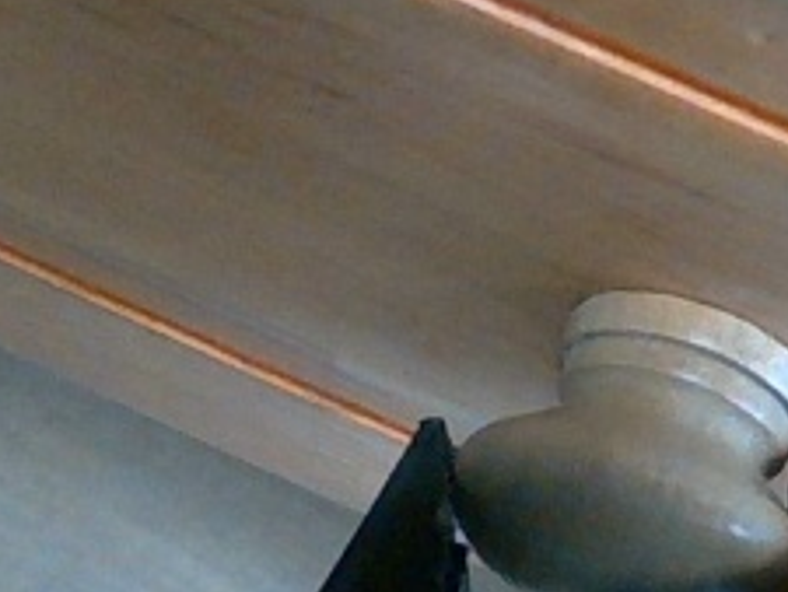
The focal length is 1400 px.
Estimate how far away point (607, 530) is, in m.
0.082
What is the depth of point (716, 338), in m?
0.091
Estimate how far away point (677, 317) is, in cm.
9.1
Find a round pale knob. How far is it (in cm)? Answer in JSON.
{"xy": [621, 499], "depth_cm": 8.2}
